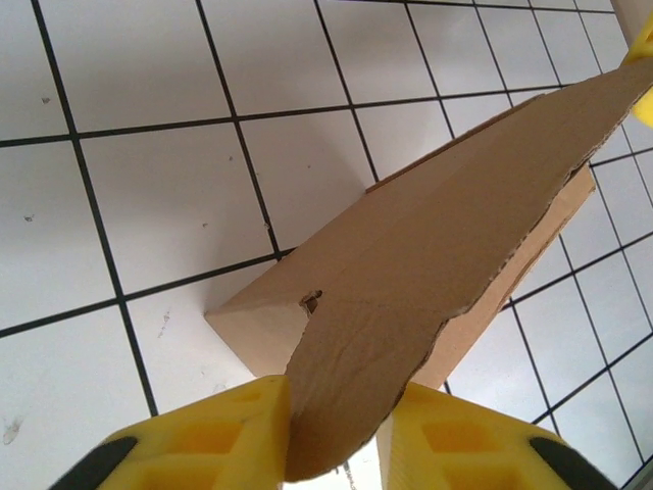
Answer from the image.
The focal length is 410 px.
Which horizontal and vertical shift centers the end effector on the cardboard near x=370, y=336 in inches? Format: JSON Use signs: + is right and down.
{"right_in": 0.3, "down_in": -0.6}

